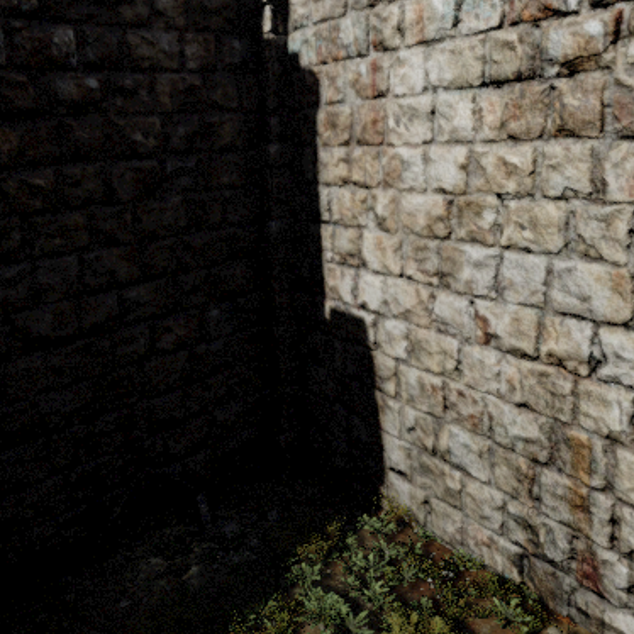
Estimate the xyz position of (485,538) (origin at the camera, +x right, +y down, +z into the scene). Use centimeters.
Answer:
(170, 215, 585)

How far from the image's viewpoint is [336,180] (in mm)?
6262

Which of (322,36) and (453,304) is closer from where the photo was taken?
(453,304)

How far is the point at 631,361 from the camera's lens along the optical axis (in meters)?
4.19

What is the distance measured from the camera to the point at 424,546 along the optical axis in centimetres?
637

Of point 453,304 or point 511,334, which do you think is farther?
point 453,304

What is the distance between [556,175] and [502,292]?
45.4 inches

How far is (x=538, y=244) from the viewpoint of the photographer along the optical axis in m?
4.52

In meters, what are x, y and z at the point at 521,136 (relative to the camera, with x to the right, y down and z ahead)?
(1.73, -1.54, 4.38)

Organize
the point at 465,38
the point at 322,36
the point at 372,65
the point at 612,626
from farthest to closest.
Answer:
the point at 322,36, the point at 372,65, the point at 612,626, the point at 465,38

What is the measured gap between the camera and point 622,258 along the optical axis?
4024 mm

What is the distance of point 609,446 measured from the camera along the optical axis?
4516 millimetres

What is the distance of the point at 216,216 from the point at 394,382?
2.95m

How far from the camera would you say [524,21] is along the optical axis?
4095mm

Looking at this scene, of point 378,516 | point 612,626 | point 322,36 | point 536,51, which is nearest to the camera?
point 536,51

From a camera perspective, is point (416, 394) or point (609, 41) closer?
point (609, 41)

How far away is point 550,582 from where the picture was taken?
5.35 meters

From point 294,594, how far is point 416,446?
189 cm

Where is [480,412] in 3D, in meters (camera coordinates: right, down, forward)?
(1.59, 0.87, 5.45)

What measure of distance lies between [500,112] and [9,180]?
4706 mm

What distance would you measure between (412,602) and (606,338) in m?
3.07

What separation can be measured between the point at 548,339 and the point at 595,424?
2.42ft

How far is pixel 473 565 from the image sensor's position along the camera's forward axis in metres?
6.01
